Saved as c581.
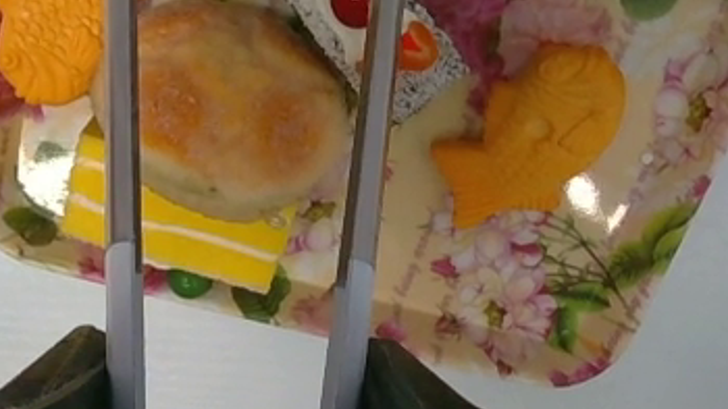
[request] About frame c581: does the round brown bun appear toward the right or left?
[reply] left
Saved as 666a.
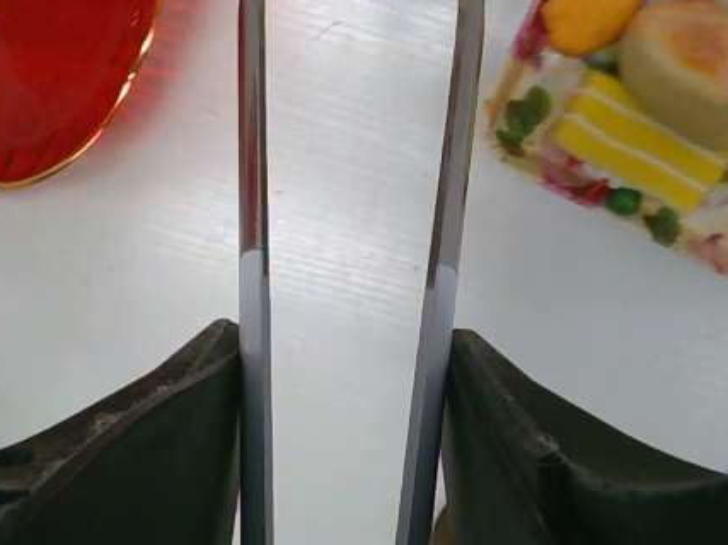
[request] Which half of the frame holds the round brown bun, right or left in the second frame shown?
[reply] right
